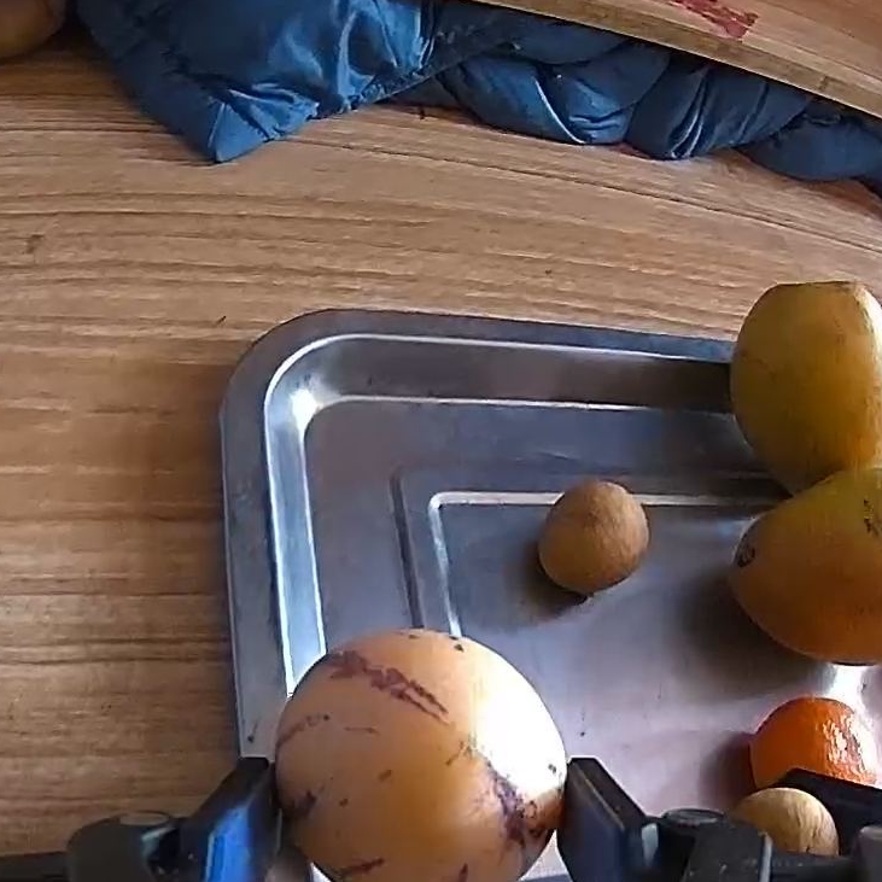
the pepino melon width estimate = 46 millimeters
more distant: the steel tray or the shelf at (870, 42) = The shelf
